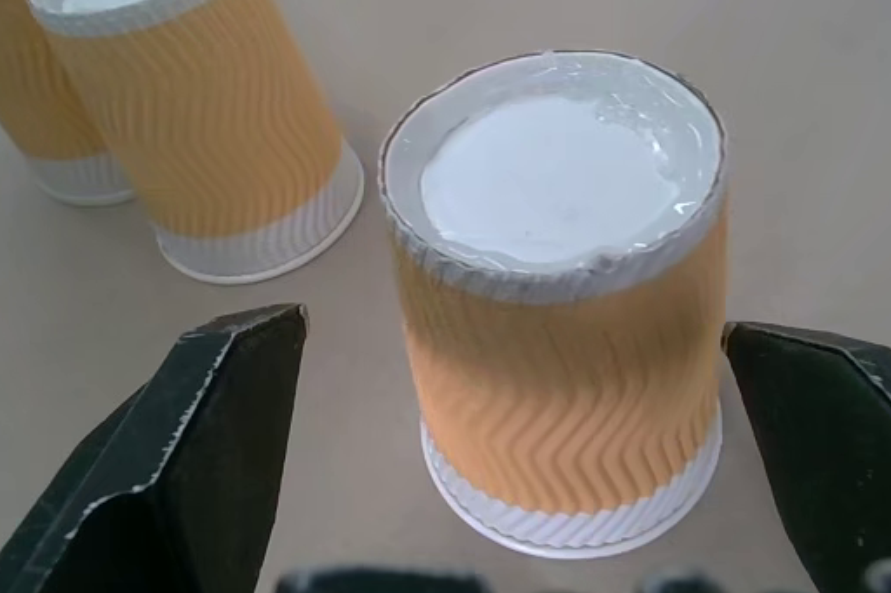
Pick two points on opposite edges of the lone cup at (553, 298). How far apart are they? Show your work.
Real size ≈ 10.2 cm
Endpoints: (553, 53), (553, 557)
Apparent size = 557 - 53 = 504 px
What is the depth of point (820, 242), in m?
0.191
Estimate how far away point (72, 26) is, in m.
0.157
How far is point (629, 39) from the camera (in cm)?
26.4
